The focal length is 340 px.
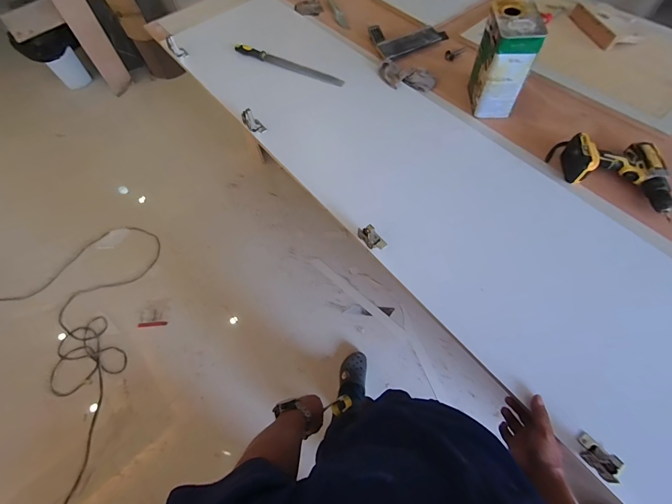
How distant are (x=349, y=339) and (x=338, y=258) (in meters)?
0.382

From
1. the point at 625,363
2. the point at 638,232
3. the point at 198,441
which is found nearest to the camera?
the point at 638,232

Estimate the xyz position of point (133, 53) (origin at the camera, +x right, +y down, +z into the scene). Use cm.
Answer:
(-134.9, -132.1, 226.2)

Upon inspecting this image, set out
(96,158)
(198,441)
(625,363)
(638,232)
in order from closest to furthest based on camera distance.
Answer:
(638,232), (625,363), (198,441), (96,158)

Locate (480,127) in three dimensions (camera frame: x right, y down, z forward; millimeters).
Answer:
(396, -342, 933)

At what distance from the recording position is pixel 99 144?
222.6cm

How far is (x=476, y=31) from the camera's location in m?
1.104

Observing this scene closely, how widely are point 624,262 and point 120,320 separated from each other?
1845 mm

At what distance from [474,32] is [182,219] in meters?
1.619

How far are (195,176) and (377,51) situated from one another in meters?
1.374

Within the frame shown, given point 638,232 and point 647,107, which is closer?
point 638,232

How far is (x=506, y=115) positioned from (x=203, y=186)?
164.1 cm

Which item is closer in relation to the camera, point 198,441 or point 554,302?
point 554,302

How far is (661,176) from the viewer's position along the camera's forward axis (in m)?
0.771

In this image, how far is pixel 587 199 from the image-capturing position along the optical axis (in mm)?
801

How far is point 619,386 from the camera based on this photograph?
2.733ft

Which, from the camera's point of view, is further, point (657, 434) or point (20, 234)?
point (20, 234)

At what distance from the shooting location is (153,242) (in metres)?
1.829

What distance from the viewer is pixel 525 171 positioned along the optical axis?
0.871 m

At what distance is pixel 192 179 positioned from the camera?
2054 mm

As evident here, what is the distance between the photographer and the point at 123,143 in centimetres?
222.8

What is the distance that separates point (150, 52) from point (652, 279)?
9.107 feet

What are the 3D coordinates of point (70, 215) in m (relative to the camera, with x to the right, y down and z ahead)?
(-1.508, -0.206, 1.932)
